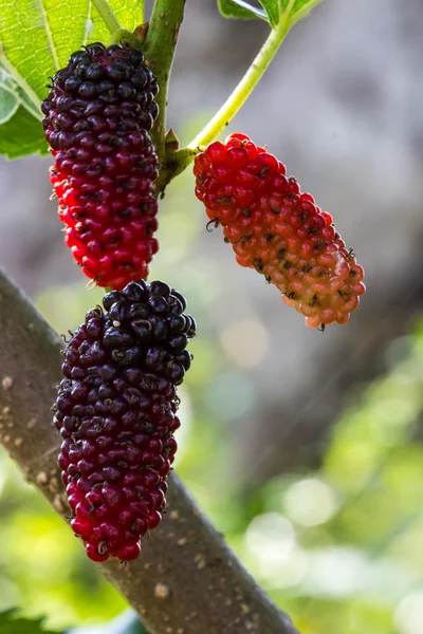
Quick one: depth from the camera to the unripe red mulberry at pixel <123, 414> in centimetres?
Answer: Around 12.5 centimeters.
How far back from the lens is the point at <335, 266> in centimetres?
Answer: It's 13.5 centimeters away.
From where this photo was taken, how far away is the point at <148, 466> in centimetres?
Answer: Maybe 12.5 centimeters.
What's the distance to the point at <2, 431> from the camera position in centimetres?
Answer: 16.1 centimeters from the camera.
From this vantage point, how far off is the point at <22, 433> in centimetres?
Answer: Depth: 16.0 centimeters.
